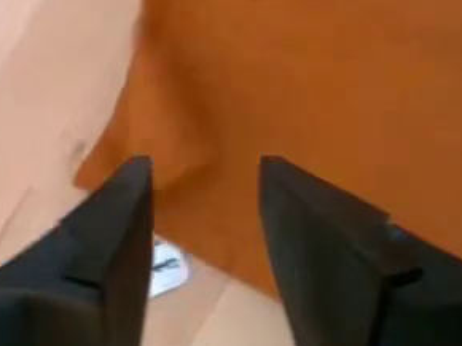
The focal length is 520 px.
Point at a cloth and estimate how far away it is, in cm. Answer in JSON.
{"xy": [400, 32], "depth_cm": 19.9}
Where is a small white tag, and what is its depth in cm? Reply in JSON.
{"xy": [171, 270], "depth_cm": 20.0}
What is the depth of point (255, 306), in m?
0.188
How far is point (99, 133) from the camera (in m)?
0.224
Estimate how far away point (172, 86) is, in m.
0.220
